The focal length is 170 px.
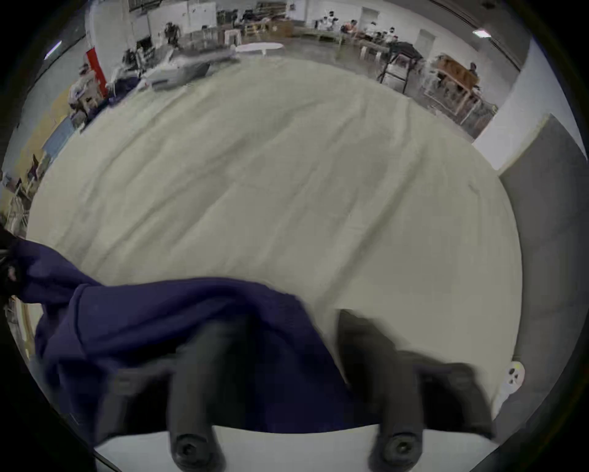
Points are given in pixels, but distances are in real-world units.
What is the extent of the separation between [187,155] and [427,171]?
0.29m

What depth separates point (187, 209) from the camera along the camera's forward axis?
128mm

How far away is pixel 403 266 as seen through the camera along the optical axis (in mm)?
125

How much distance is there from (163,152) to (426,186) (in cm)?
31.7

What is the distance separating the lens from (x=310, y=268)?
0.12m

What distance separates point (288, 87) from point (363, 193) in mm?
241

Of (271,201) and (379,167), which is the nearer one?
(271,201)

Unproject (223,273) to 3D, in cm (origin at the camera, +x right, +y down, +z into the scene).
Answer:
(-4.9, 2.5, 11.1)

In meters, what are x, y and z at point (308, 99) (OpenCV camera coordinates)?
(0.021, -0.208, 0.212)

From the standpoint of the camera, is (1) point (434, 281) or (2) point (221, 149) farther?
(2) point (221, 149)

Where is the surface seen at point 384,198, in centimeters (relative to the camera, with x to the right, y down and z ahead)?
(8.4, -3.5, 14.8)

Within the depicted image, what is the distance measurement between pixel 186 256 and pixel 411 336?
0.18m

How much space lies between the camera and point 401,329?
0.10 meters

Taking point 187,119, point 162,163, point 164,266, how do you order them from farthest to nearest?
point 187,119 > point 162,163 > point 164,266

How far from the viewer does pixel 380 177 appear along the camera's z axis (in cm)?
15.9

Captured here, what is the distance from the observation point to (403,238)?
0.440ft

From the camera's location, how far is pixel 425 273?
124 millimetres

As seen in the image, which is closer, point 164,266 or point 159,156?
point 164,266

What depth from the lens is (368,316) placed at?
0.354 feet

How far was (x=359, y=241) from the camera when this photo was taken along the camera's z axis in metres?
0.13

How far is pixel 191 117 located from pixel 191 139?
63 millimetres

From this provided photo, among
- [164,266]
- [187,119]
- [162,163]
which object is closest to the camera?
[164,266]

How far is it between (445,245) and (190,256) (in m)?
0.23
